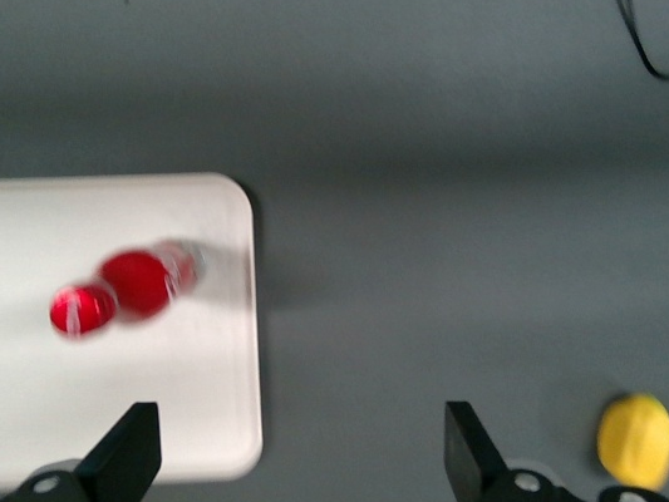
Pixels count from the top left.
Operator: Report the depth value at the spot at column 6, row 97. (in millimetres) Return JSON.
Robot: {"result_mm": 397}
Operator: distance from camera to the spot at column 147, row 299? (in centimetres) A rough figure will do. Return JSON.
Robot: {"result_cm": 30}
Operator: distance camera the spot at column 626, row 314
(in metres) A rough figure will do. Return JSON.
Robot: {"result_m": 0.45}
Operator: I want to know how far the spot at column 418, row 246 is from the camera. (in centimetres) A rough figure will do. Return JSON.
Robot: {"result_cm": 43}
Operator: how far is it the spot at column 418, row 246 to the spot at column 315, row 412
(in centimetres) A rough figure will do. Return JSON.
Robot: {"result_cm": 18}
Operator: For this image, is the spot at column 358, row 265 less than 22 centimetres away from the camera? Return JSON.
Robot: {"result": false}
